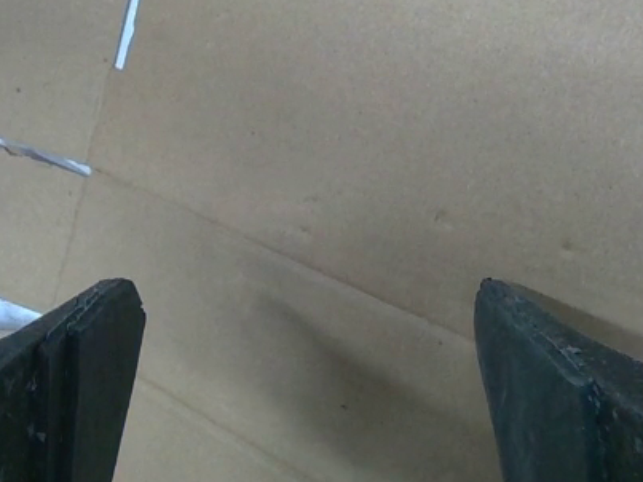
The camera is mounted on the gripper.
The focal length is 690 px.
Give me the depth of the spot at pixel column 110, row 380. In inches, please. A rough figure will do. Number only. 5
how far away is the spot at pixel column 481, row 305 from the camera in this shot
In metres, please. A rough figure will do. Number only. 0.14
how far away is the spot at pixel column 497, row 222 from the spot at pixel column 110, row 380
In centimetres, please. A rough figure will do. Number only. 8
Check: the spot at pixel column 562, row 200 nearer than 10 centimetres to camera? no
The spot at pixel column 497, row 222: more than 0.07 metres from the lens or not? yes
